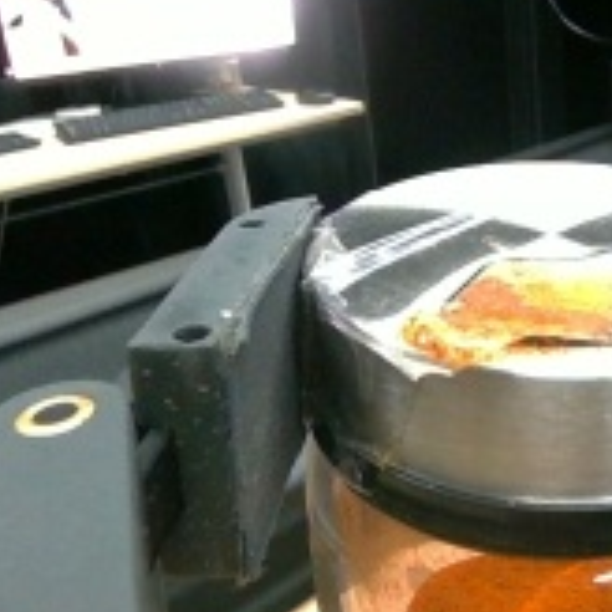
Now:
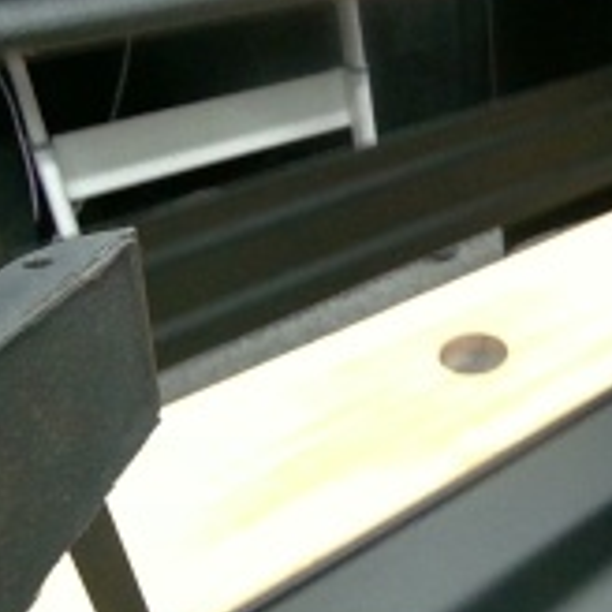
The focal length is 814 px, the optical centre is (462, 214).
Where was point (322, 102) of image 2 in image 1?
hidden
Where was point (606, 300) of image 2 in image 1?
hidden
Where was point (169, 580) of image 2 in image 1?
out of view
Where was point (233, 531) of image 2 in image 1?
out of view
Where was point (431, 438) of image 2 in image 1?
out of view
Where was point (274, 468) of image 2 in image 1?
out of view
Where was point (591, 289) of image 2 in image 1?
hidden
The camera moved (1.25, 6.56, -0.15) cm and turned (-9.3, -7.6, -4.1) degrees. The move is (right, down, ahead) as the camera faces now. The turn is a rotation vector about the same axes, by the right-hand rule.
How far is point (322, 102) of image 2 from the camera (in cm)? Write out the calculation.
In image 1: hidden, so can't triangulate
Depth ~ 187.3 cm
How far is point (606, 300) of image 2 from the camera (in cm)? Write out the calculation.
In image 1: hidden, so can't triangulate
Depth ~ 57.0 cm
